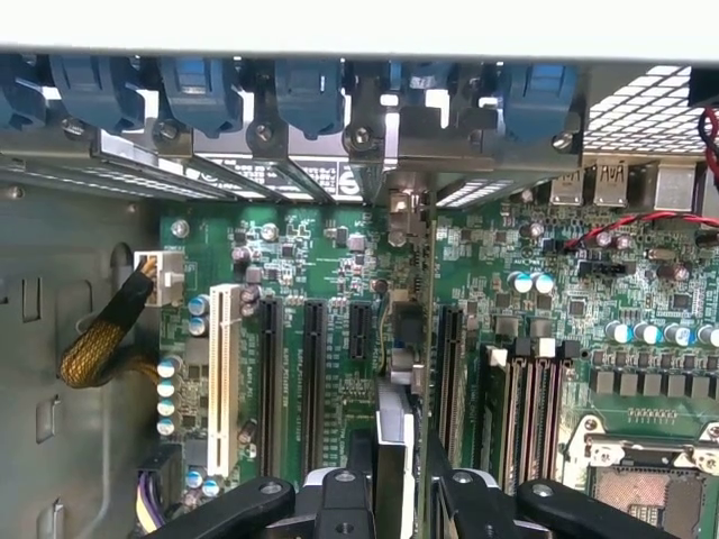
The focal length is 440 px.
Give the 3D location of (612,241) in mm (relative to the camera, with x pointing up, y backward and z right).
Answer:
(14, -188, 109)

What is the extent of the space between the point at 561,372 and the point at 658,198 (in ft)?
0.271

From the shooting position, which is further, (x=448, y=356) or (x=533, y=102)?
(x=448, y=356)

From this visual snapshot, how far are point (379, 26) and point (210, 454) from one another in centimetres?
19.8

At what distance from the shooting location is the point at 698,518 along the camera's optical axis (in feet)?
0.666

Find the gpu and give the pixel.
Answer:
(403, 336)

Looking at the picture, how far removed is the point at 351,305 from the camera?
7.85 inches

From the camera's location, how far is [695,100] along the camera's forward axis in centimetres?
7.1

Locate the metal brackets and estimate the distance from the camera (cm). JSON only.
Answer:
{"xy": [281, 170], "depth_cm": 10.9}

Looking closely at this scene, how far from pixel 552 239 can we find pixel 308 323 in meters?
0.115

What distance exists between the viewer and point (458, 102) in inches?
3.49

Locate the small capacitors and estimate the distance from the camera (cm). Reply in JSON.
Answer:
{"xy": [170, 387], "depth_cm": 20.3}

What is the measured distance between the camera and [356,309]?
0.652ft

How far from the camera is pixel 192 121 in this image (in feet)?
0.273

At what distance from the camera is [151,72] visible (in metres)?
0.087

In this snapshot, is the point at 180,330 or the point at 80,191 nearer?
the point at 80,191

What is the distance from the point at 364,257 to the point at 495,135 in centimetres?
11.8

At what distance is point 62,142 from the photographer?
93mm

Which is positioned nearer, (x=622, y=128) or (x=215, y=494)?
(x=622, y=128)

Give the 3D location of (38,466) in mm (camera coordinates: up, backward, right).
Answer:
(-65, -148, -108)
